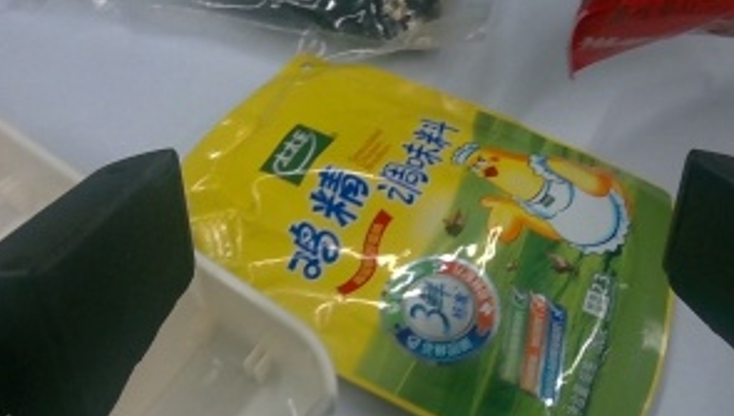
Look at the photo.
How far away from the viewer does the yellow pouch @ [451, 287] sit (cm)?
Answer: 19.9 cm.
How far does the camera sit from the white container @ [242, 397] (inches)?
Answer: 7.4 in.
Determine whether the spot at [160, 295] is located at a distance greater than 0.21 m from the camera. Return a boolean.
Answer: False
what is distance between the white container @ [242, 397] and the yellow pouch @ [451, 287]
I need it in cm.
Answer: 8.3 cm.
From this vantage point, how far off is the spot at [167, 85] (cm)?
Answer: 27.7 cm.
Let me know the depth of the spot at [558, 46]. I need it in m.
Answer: 0.307 m.
